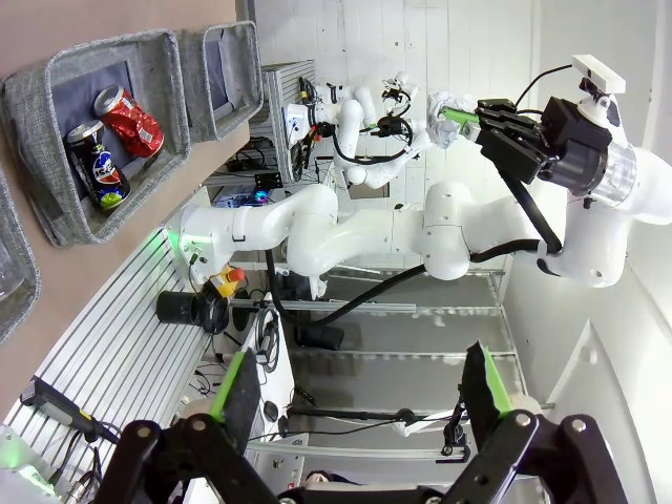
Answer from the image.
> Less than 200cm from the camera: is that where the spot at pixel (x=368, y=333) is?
No.
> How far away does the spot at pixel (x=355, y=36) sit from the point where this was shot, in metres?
2.939m.
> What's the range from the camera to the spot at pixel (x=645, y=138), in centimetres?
141.8cm.
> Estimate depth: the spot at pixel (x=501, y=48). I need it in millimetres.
2782mm.
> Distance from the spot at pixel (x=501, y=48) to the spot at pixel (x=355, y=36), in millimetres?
1298mm.
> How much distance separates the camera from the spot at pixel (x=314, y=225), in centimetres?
85.6cm.
